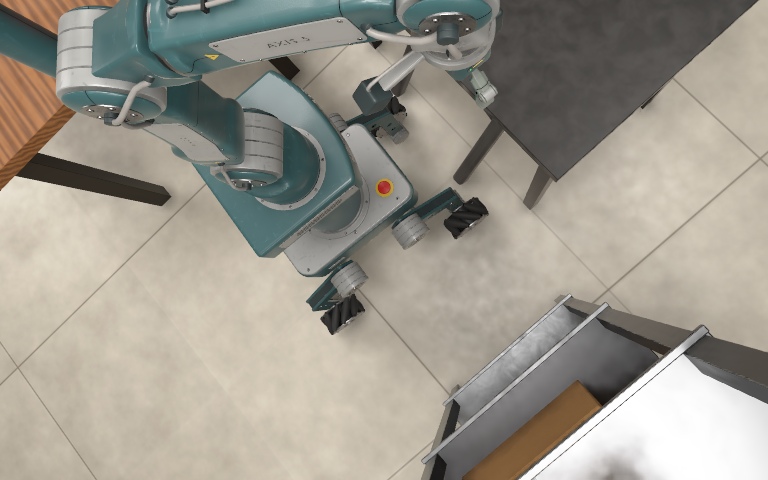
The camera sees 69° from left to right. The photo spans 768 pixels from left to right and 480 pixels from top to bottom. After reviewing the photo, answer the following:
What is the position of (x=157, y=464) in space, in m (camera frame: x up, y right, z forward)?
(-0.805, -0.813, 2.004)

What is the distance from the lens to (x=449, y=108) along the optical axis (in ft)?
6.18

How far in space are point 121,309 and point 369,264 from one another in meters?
0.95

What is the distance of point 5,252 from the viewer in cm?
217.9

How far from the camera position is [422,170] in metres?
1.89

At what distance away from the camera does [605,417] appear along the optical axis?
0.59 m

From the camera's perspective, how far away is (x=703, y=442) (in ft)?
1.90

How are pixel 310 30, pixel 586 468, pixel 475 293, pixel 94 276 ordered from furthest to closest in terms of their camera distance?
pixel 94 276 > pixel 475 293 > pixel 586 468 > pixel 310 30

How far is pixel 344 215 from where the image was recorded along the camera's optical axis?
1.34m

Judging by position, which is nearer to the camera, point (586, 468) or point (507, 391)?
point (586, 468)

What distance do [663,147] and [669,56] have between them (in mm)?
808

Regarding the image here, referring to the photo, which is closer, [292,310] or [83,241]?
[292,310]

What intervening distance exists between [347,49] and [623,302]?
1.25m

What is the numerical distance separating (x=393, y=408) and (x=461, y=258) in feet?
1.80

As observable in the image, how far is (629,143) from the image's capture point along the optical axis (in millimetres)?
1769

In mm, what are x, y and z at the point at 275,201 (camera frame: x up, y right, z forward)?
(72, -202, 1042)

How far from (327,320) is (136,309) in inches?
30.62

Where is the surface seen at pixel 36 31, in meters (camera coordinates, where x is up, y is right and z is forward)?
(0.247, -0.411, 0.661)

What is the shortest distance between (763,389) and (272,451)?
1.76 metres

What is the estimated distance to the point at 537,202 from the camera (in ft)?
5.68

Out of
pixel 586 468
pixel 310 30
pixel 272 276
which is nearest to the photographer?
pixel 310 30

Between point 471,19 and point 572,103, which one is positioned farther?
point 572,103

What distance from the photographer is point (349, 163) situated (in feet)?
3.51
